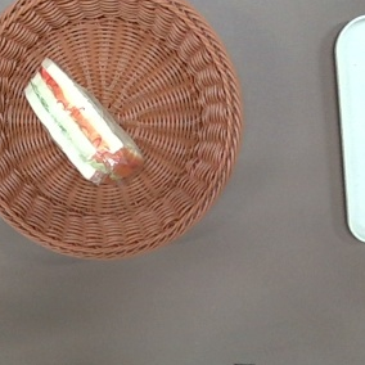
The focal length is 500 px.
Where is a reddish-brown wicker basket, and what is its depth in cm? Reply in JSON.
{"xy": [186, 180], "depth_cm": 56.5}
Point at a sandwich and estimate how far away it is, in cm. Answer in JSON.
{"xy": [82, 123], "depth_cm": 47.1}
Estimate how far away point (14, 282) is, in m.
0.617
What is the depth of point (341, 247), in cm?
61.6
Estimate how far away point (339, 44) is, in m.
0.549
